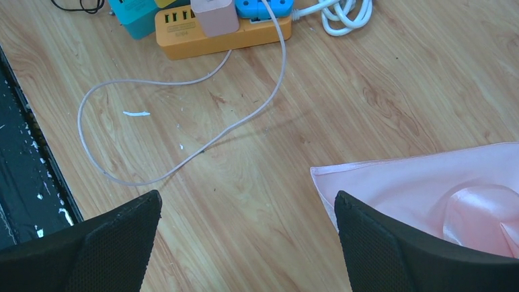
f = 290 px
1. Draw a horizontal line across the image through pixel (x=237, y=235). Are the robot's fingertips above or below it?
above
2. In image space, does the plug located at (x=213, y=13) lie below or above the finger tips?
above
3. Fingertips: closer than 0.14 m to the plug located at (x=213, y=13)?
no
